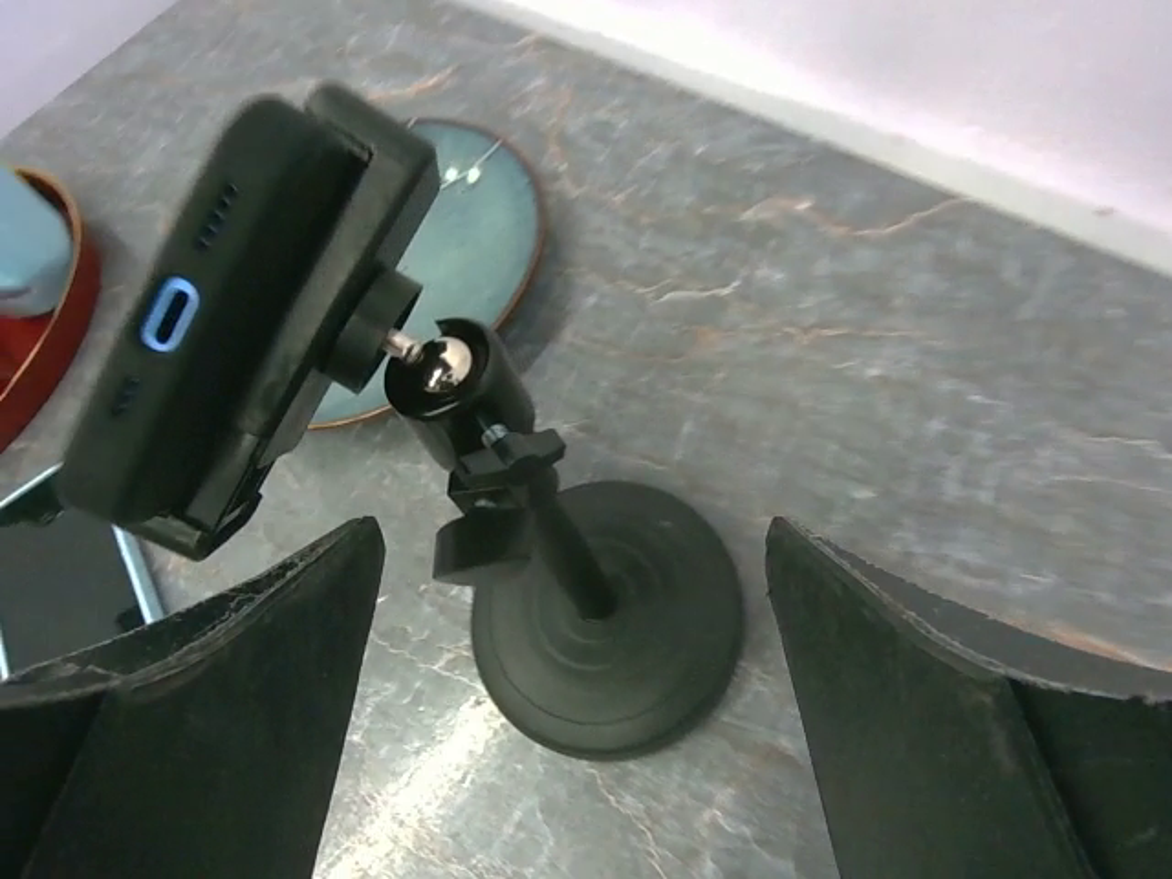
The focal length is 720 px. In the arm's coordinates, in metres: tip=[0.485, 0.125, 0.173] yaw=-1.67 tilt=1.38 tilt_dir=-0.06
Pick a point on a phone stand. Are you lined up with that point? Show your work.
Phone stand: at (608, 614)
Going straight down, the gripper lands at: (649, 674)
Offset right in the picture: about -0.014 m
Offset up in the picture: about 0.023 m
Picture right, in the arm's axes = (cos(yaw), sin(yaw)) = (cos(-1.67), sin(-1.67)) = (-0.099, -0.995)
Picture up, in the arm's axes = (-sin(yaw), cos(yaw)) = (0.995, -0.099)
Move = offset right * picture right + offset up * picture up = -0.014 * (-0.099, -0.995) + 0.023 * (0.995, -0.099) = (0.024, 0.012) m
New position = tip + move = (0.485, 0.125) + (0.024, 0.012) = (0.509, 0.137) m
Length of the move = sqrt(0.024^2 + 0.012^2) = 0.027 m
Lined up (within 0.02 m)? 0.027 >= 0.02, so no
